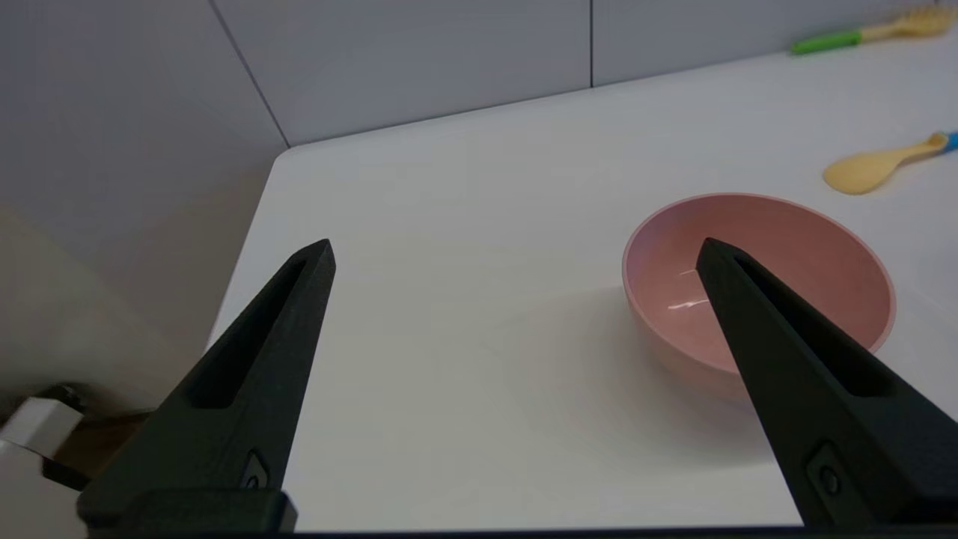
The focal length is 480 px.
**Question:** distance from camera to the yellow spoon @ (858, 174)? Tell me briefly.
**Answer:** Somewhere near 42.7 centimetres.

